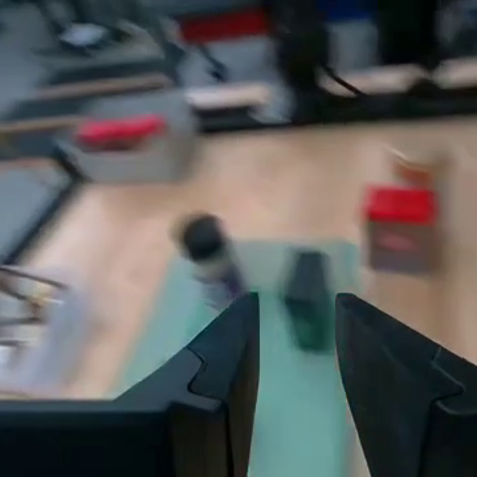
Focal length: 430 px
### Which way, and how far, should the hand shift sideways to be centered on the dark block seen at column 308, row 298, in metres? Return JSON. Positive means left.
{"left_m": -0.033}

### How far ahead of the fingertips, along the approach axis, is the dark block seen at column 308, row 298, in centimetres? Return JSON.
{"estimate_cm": 21.6}

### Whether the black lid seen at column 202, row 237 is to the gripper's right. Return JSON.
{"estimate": false}

